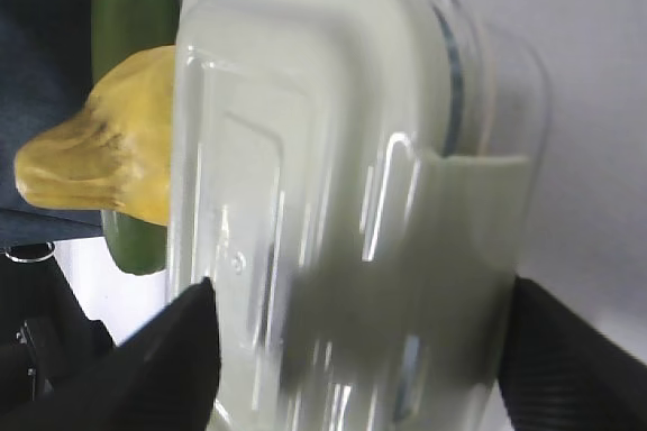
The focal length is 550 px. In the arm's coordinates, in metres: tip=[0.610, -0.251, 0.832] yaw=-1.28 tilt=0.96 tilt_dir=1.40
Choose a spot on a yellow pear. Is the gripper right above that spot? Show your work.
Yellow pear: at (103, 159)
Spot straight below the gripper: (356, 316)
Error right in the image ~ -0.123 m
Error up in the image ~ 0.037 m
Image right, in the arm's axes = (cos(yaw), sin(yaw)) = (cos(-1.28), sin(-1.28)) = (0.287, -0.958)
Image up, in the arm's axes = (-sin(yaw), cos(yaw)) = (0.958, 0.287)
Move = error right * image right + error up * image up = -0.123 * (0.287, -0.958) + 0.037 * (0.958, 0.287) = (0.000, 0.128) m
New position = tip + move = (0.610, -0.251) + (0.000, 0.128) = (0.610, -0.123) m
Length of the move = sqrt(0.000**2 + 0.128**2) = 0.128 m
Lined up (within 0.02 m)? 0.128 >= 0.02, so no
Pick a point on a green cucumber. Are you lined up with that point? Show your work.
Green cucumber: at (136, 1)
Spot straight below the gripper: (356, 316)
Error right in the image ~ -0.188 m
Error up in the image ~ 0.115 m
Image right, in the arm's axes = (cos(yaw), sin(yaw)) = (cos(-1.28), sin(-1.28)) = (0.287, -0.958)
Image up, in the arm's axes = (-sin(yaw), cos(yaw)) = (0.958, 0.287)
Move = error right * image right + error up * image up = -0.188 * (0.287, -0.958) + 0.115 * (0.958, 0.287) = (0.056, 0.213) m
New position = tip + move = (0.610, -0.251) + (0.056, 0.213) = (0.666, -0.038) m
Length of the move = sqrt(0.056**2 + 0.213**2) = 0.220 m
Lined up (within 0.02 m)? 0.220 >= 0.02, so no
